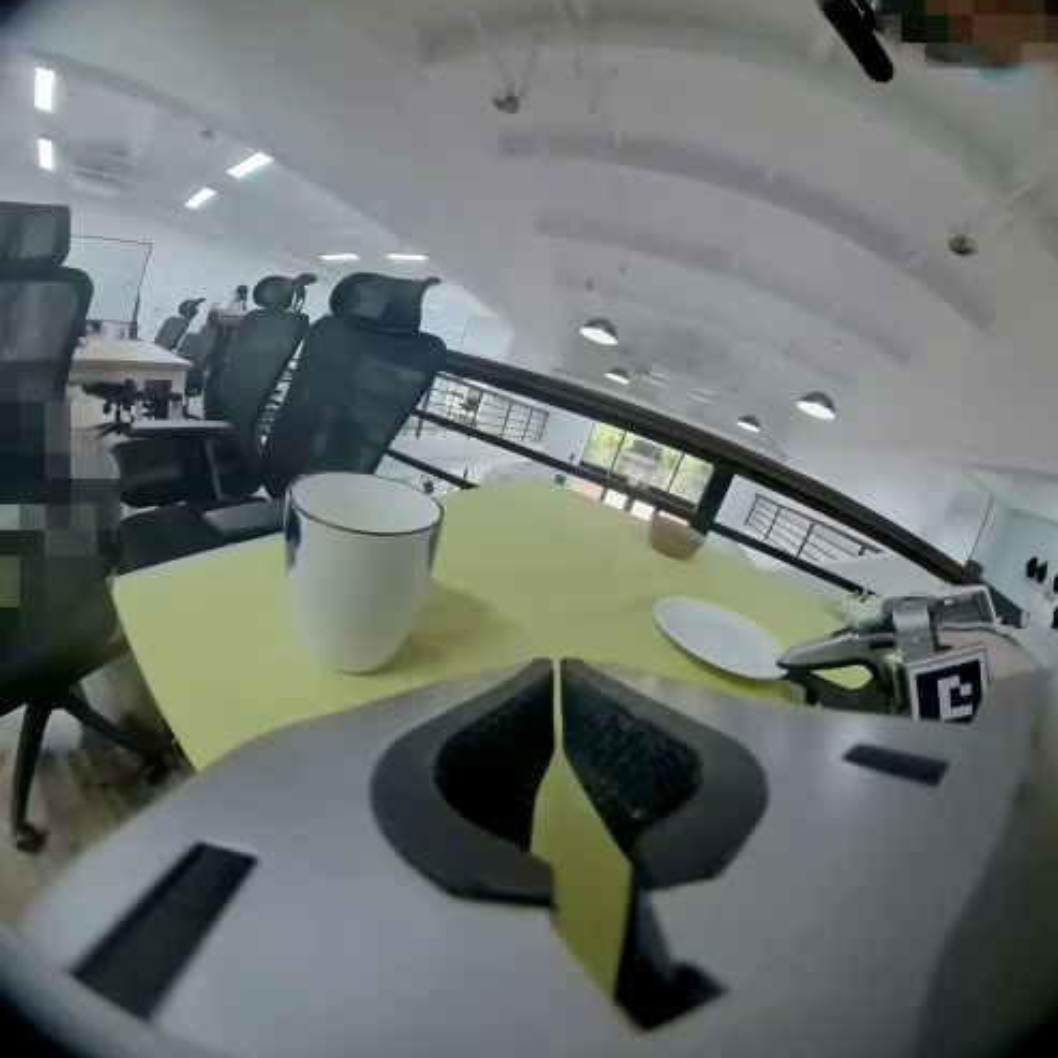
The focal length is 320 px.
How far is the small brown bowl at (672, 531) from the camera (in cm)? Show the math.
Actual size: about 9.6 cm
Edge pixels: (649, 526), (697, 550)
Size in the image = sqrt((697 - 649)^2 + (550 - 526)^2) = 54 px
Distance from the camera = focal length * actual size / size in the image = 320 * 9.6 / 54 = 56.9 cm
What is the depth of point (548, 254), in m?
4.098
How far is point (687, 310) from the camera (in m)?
4.230
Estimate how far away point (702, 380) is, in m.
5.415
